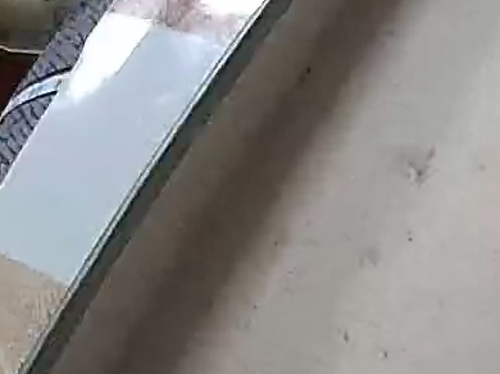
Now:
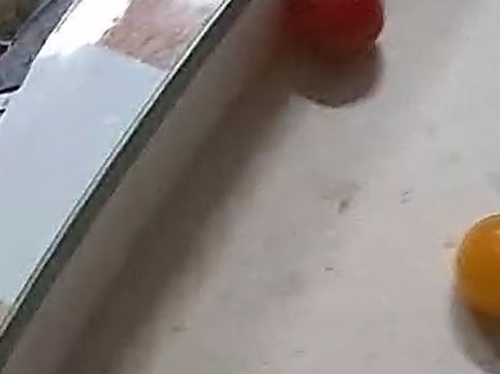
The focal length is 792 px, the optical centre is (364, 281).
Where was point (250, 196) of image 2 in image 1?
[321, 168]
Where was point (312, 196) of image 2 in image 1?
[385, 166]
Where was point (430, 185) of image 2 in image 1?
out of view
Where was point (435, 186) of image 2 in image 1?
out of view
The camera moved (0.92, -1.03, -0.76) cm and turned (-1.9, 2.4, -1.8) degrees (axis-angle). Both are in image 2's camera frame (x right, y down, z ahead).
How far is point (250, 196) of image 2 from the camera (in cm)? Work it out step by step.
Same point in image 1: (321, 168)
Lens distortion: small
With the camera's turn undone = (321, 168) rotated by (1.9, -2.4, 1.8) degrees = (291, 139)
Parallax in y = 139 - 196 = -57 px
Pixels from centre = 139 - 281 = -142 px
Depth = (focal length * move down - pixels from centre * move ahead) / parallax = (792 * (-1.03) - (-142) * (-0.76)) / (-57) = (-815.76 - 107.92) / (-57) = -923.68 / (-57) = 16.2 cm
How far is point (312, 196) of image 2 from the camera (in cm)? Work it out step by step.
Same point in image 1: (385, 166)
Lens distortion: small
With the camera's turn undone = (385, 166) rotated by (1.9, -2.4, 1.8) degrees = (356, 139)
Parallax in y = 139 - 196 = -57 px
Pixels from centre = 139 - 281 = -142 px
Depth = (focal length * move down - pixels from centre * move ahead) / parallax = (792 * (-1.03) - (-142) * (-0.76)) / (-57) = (-815.76 - 107.92) / (-57) = -923.68 / (-57) = 16.2 cm
